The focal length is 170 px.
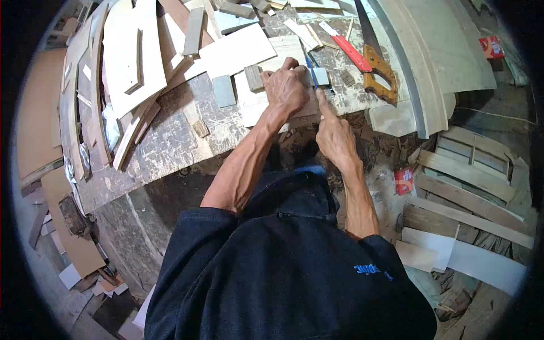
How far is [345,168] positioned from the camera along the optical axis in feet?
0.973

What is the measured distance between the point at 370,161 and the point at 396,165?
0.305m

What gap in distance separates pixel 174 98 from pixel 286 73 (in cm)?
29.9

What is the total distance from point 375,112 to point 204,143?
0.461 m

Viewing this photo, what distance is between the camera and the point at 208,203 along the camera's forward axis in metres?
0.267

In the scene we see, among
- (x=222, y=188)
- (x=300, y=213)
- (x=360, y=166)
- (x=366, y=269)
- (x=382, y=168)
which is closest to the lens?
(x=366, y=269)

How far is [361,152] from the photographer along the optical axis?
1326 millimetres

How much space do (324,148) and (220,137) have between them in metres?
0.248

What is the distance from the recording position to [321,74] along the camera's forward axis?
362 mm

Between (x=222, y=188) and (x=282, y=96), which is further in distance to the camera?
(x=282, y=96)

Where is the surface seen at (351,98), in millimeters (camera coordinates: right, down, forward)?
(192, -184, 397)

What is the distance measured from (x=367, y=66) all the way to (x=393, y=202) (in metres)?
1.586

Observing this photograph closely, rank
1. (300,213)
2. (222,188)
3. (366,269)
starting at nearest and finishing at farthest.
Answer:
(366,269), (222,188), (300,213)

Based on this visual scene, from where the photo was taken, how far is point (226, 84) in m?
0.358

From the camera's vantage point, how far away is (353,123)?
1.272m

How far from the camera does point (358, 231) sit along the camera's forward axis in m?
0.299

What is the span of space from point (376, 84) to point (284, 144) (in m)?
0.927

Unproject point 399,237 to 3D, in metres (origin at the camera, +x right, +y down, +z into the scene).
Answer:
(1.458, 0.829, 1.591)

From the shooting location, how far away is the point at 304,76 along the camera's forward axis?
1.150 ft

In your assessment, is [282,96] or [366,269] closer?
[366,269]

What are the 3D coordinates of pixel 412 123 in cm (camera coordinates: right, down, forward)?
(42.5, -14.2, 41.4)

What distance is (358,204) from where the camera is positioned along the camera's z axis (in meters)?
0.296

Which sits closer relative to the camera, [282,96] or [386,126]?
[282,96]
